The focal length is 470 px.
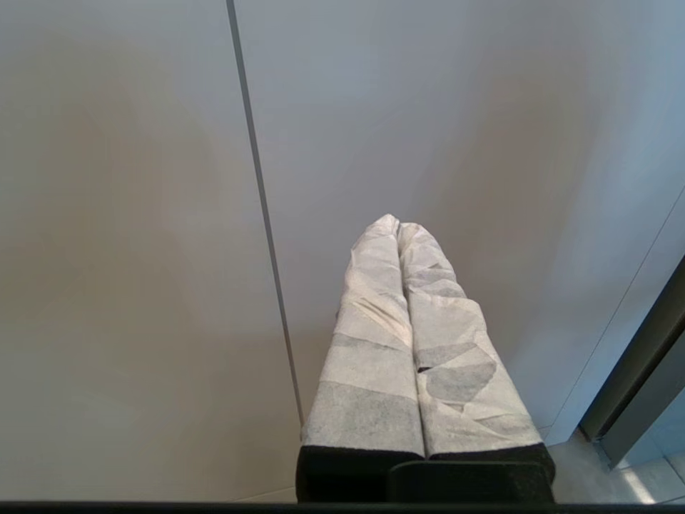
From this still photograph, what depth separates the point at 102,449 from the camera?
59.2 centimetres

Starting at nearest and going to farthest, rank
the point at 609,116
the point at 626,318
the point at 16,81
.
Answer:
the point at 16,81 → the point at 609,116 → the point at 626,318

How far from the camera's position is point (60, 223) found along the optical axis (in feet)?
1.218

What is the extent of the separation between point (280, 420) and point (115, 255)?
34.8 cm

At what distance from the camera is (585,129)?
41.9 centimetres

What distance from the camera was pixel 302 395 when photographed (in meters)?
0.607

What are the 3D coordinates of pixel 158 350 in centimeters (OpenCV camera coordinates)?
(-19.4, 9.9, 49.2)

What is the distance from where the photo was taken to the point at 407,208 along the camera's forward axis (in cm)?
43.5

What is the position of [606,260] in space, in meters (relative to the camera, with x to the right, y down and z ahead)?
(0.321, 0.004, 0.554)

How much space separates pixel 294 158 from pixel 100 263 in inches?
7.52

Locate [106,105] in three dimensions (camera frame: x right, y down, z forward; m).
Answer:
(-0.161, -0.103, 0.320)

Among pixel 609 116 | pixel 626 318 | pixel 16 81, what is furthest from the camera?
pixel 626 318

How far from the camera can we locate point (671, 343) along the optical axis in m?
0.684

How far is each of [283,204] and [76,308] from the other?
21.6 centimetres

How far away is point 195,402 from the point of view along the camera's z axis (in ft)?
1.865

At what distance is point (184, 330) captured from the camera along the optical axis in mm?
481

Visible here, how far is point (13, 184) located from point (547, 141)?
0.435m

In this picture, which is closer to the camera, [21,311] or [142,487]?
[21,311]

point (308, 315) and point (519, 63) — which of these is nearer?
point (519, 63)

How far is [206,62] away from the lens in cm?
31.5

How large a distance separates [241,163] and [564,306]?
0.455 m

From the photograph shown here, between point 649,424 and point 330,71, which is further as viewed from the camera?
point 649,424

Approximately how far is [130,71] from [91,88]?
0.092 feet
